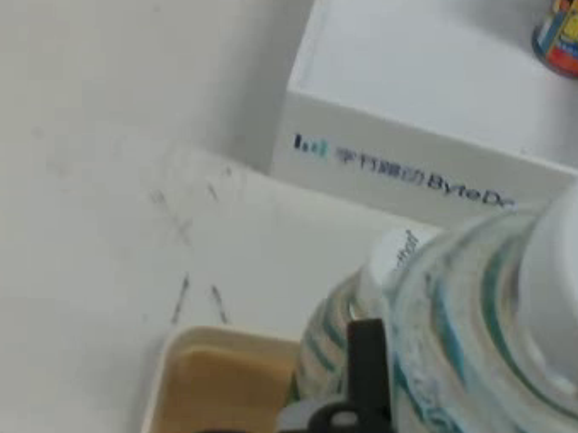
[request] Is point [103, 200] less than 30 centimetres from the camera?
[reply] no
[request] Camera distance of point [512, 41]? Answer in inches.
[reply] 26.6
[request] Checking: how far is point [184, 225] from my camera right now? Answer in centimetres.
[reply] 57.2
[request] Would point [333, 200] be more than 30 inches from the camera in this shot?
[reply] no
